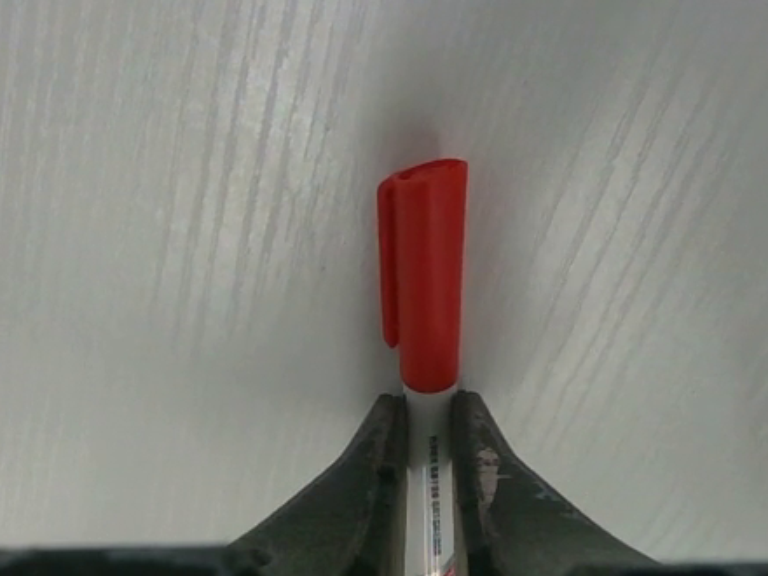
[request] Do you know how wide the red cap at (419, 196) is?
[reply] 0.015 meters
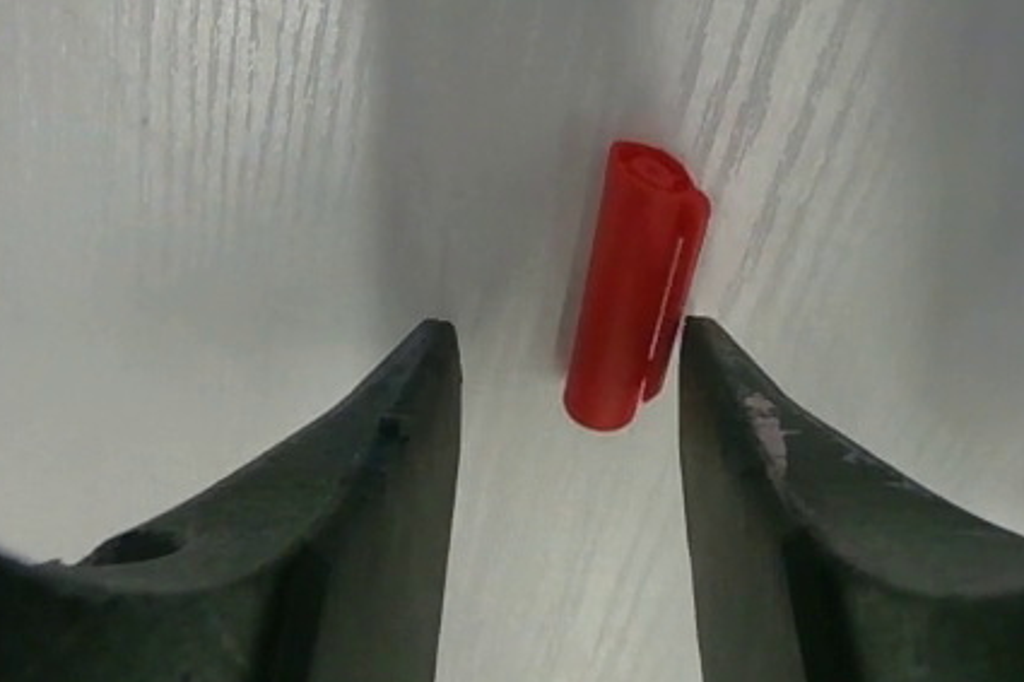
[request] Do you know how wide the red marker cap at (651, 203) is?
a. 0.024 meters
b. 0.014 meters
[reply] b
